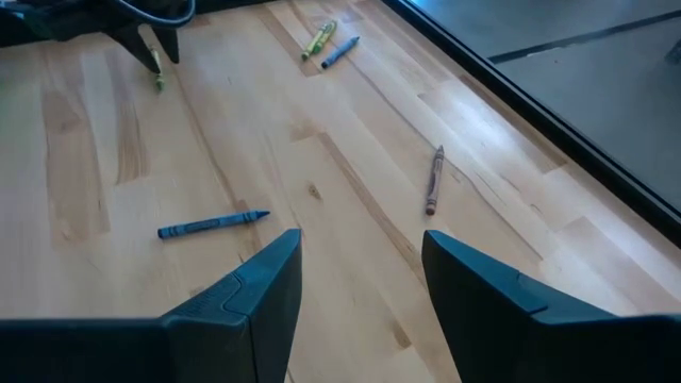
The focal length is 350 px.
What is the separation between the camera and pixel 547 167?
370 millimetres

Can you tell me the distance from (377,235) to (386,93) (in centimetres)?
20.1

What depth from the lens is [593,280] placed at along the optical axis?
0.294 m

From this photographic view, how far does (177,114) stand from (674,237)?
50.9 centimetres

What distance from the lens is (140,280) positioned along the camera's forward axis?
0.866 feet

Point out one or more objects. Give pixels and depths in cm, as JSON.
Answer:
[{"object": "brown crayon", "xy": [433, 182], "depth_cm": 34.3}, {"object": "blue crayon", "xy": [211, 225], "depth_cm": 29.3}]

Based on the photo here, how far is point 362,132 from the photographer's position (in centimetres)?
38.0

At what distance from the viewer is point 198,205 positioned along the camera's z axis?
0.308 m

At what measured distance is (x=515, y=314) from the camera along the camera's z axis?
0.206 ft

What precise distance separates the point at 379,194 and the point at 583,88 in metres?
2.177

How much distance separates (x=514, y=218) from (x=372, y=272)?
151 millimetres

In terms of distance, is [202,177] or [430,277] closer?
[430,277]

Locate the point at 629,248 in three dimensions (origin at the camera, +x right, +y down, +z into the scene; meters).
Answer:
(0.268, 0.052, 0.316)

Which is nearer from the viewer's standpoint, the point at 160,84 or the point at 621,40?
the point at 160,84

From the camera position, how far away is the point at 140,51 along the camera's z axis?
371 mm

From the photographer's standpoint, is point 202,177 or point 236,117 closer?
point 202,177

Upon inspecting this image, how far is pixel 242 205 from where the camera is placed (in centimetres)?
31.2

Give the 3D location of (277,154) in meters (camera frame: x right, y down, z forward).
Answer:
(-0.062, -0.037, 0.351)
